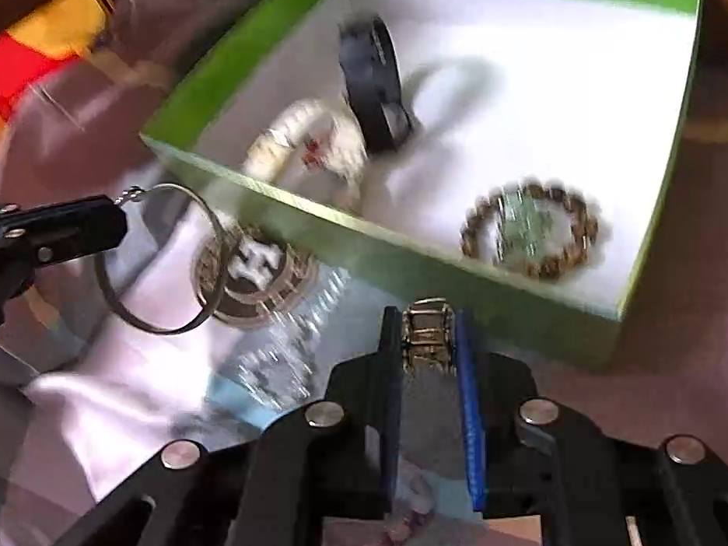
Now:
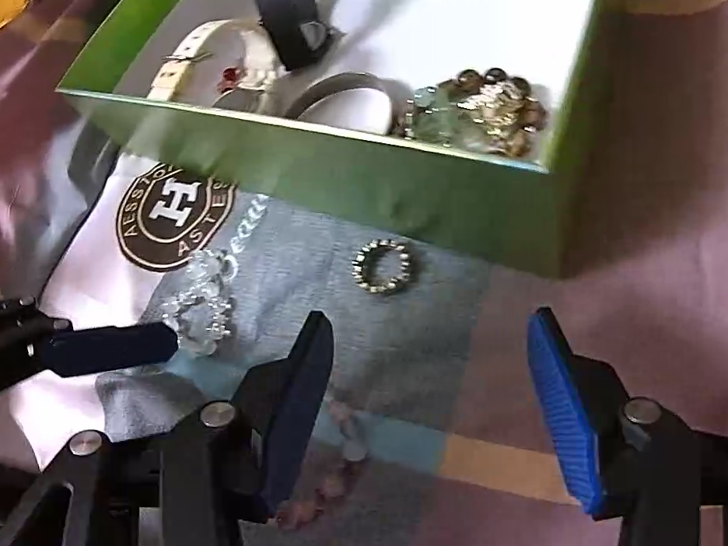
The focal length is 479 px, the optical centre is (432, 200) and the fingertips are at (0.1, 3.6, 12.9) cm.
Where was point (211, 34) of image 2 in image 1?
[309, 120]
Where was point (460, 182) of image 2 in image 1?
[532, 303]
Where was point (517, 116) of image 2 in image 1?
[578, 232]
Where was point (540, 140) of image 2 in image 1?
[599, 261]
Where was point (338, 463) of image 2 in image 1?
[406, 514]
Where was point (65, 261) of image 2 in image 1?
[136, 300]
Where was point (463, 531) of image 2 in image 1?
out of view
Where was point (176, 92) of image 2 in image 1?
[274, 177]
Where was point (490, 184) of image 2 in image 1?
[559, 310]
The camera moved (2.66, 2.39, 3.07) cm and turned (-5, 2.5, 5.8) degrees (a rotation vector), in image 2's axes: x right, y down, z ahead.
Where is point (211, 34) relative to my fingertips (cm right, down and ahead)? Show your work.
Match in image 1: (309, 120)
Lens distortion: too large to triangulate
Depth by eye ≈ 19.7 cm
Right of the camera ≈ -10.3 cm
Down from the camera ≈ -7.8 cm
Offset = (right, down, depth) − fingertips = (-10.3, -7.8, 19.7) − (0.1, 3.6, 12.9) = (-10.4, -11.4, 6.8) cm
Is that point where the fingertips would close? no
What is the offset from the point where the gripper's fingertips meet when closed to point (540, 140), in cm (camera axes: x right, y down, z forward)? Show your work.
Match in image 1: (599, 261)
Lens distortion: small
Without the rotation = (599, 261) rotated by (5, -2.5, -5.8) degrees = (578, 203)
Shift in y = 203 − 140 = 63 px
Pixels from centre = 203 − 200 = 3 px
Depth = (focal length × move down − pixels from centre × move ahead) / shift = (479 × 2.39 − 3 × 3.07) / 63 = (1144.81 − 9.21) / 63 = 1135.6 / 63 = 18.0 cm
Right of the camera = (x − centre x) × depth / focal length = (540 − 432) × 18.0 / 479 = 4.1 cm
Down from the camera = (y − centre y) × depth / focal length = (140 − 200) × 18.0 / 479 = -2.3 cm
Offset = (right, down, depth) − fingertips = (4.1, -2.3, 18.0) − (0.1, 3.6, 12.9) = (4.0, -5.9, 5.1) cm
Is that point where the fingertips would close? no
